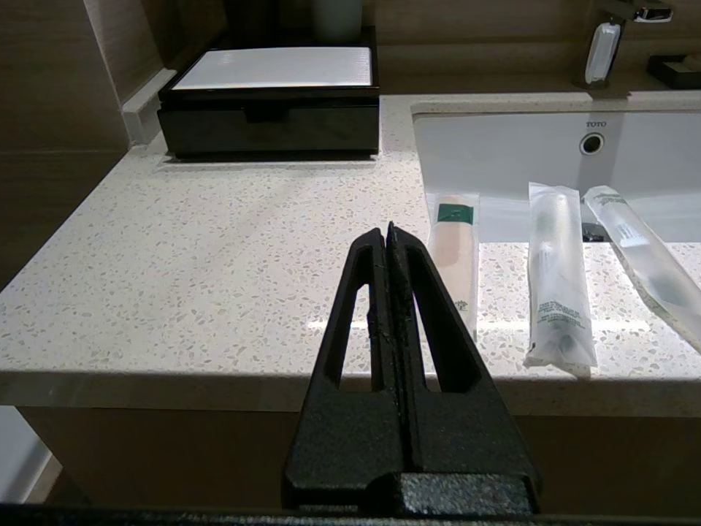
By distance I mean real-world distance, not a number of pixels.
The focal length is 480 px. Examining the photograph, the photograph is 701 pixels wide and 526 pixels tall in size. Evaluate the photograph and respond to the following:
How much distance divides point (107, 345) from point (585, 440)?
1.064 feet

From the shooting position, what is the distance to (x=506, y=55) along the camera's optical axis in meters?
0.67

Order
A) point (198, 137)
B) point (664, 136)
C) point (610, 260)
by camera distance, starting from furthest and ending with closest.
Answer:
1. point (664, 136)
2. point (198, 137)
3. point (610, 260)

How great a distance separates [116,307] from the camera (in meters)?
0.33

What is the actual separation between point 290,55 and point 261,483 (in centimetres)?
45.2

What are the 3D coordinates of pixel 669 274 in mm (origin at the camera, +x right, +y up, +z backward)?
(216, -8, -321)

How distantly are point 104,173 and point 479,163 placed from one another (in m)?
0.47

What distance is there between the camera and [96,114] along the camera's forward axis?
1.648 ft

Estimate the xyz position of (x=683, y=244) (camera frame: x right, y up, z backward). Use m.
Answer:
(0.251, 0.014, -0.358)

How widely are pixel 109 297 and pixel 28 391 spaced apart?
0.249 ft

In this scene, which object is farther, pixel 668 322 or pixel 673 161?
pixel 673 161

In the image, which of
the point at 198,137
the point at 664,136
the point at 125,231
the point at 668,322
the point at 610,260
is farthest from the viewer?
the point at 664,136

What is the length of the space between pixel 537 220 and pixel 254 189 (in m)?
0.25

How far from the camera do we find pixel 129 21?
51.9 centimetres

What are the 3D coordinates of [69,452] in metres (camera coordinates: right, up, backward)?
(-0.222, -0.149, -0.368)

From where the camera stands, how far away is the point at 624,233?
360mm

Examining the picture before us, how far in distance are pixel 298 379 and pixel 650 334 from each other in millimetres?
217

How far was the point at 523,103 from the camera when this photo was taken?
606 mm

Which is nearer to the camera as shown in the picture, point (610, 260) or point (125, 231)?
point (610, 260)

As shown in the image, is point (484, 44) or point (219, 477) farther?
point (484, 44)

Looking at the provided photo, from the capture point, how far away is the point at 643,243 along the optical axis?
34.7 centimetres

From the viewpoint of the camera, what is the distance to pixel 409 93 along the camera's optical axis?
636 millimetres

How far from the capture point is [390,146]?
1.680ft
